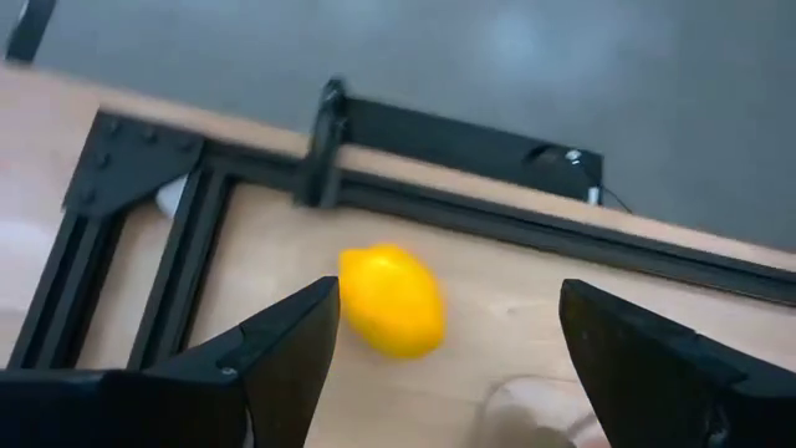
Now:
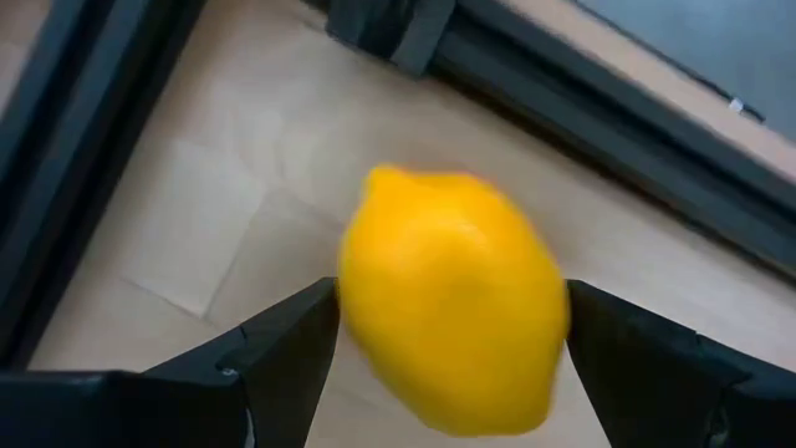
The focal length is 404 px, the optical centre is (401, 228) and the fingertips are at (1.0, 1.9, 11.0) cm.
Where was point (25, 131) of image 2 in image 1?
[165, 284]
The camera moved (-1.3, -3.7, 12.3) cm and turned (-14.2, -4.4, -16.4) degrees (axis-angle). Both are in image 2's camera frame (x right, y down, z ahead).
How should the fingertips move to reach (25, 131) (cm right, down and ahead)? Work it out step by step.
Match in image 1: (165, 284)
Lens distortion: small
With the camera's turn undone = (165, 284) rotated by (14.2, 4.4, 16.4) degrees = (209, 121)
Disparity in x = 209 - 25 = 184 px
Pixels from centre = 209 - 401 = -192 px
Depth = (focal length * move right - pixels from centre * move ahead) / disparity = (404 * (-1.3) - (-192) * 12.3) / 184 = (-525.2 - (-2361.6)) / 184 = 1836.4 / 184 = 10.0 cm
Right of the camera = (x - centre x) * depth / focal length = (25 - 401) * 10.0 / 404 = -9.3 cm
Down from the camera = (y - centre y) * depth / focal length = (131 - 228) * 10.0 / 404 = -2.4 cm
Offset = (right, down, depth) - fingertips = (-9.3, -2.4, 10.0) - (1.0, 1.9, 11.0) = (-10.3, -4.3, -1.0) cm
Between the fingers? no
